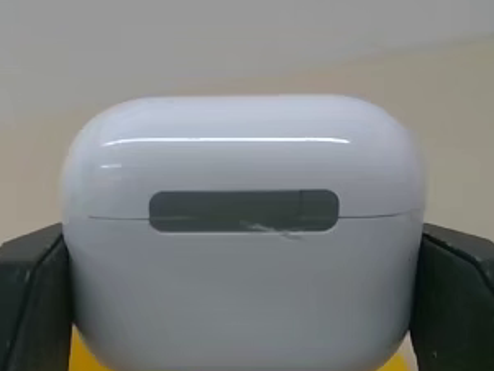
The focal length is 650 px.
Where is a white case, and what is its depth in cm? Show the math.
Location: (245, 229)
Opposite edges: (66, 241), (419, 241)
Span in pixels = 419 − 66 = 353 px
Physical span ≈ 4.7 cm
Distance = focal length × physical span / span in pixels = 650 × 4.7 / 353 = 8.7 cm
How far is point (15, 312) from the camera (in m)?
0.071
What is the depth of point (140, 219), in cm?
8.4
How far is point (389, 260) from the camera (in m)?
0.083
